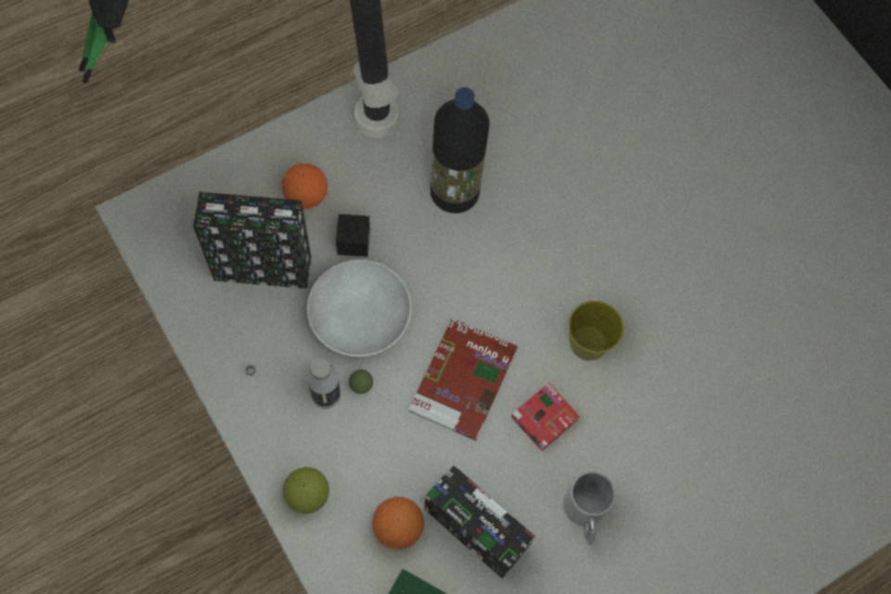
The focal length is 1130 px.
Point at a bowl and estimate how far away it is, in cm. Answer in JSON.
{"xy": [359, 308], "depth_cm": 190.2}
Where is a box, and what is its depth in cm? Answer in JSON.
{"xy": [545, 417], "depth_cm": 182.0}
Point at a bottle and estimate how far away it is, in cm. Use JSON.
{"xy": [324, 384], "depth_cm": 173.7}
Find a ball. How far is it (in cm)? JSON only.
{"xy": [361, 381], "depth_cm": 181.7}
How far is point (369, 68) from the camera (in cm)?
184.8
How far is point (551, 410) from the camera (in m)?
1.825
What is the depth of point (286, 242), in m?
1.746
